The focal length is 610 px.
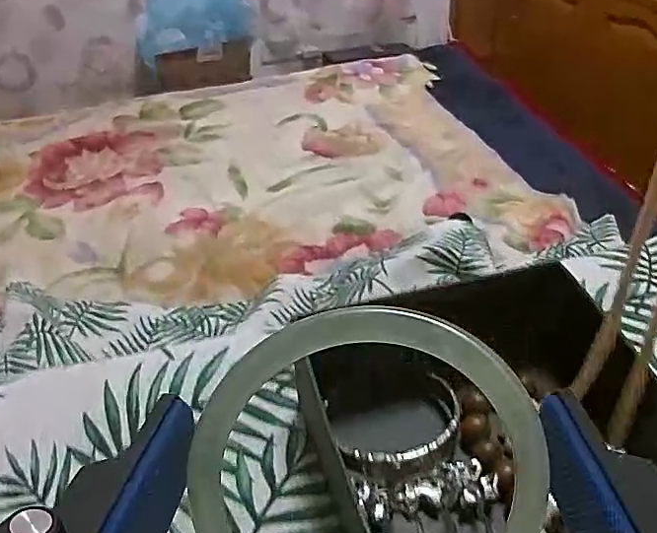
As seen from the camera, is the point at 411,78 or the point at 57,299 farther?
the point at 411,78

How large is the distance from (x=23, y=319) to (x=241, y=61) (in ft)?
4.529

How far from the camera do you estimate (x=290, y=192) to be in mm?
975

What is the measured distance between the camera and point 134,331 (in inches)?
27.23

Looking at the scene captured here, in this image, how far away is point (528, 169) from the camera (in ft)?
3.339

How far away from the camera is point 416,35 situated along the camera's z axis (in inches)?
84.97

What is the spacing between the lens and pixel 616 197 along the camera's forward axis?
3.064 feet

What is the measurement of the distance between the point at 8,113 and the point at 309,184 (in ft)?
4.548

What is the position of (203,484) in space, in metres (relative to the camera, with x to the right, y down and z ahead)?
(-0.025, 0.043, 0.114)

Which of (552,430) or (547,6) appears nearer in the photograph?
(552,430)

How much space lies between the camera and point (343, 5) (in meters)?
1.989

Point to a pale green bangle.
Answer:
(367, 477)

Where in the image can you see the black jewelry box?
(626, 364)

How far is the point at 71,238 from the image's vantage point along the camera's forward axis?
0.876 metres

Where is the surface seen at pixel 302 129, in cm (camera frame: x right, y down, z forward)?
(-5.2, -26.6, 116.0)

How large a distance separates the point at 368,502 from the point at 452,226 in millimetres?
536

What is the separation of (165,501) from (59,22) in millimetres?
2000

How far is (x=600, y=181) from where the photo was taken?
974 millimetres

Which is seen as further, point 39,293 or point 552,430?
point 39,293
